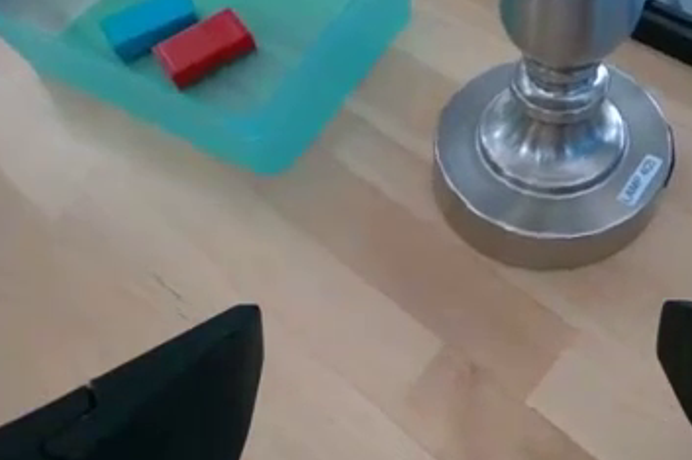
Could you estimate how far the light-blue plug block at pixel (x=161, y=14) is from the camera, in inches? around 17.8 in
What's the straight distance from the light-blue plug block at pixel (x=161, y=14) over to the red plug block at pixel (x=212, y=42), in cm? around 5.3 cm
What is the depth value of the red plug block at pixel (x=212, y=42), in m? around 0.432 m
